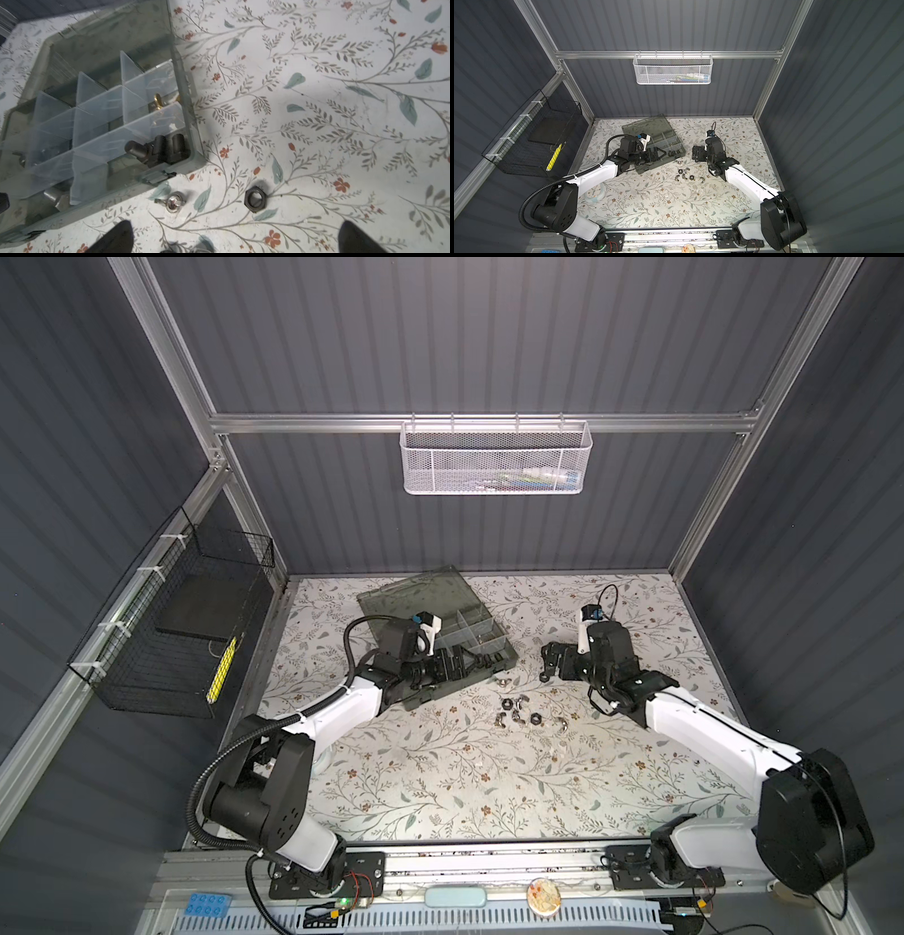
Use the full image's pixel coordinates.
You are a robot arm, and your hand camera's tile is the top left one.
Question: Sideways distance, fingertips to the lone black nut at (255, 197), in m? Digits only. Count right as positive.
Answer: 0.019

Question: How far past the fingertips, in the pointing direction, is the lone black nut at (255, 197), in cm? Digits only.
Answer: 11.2

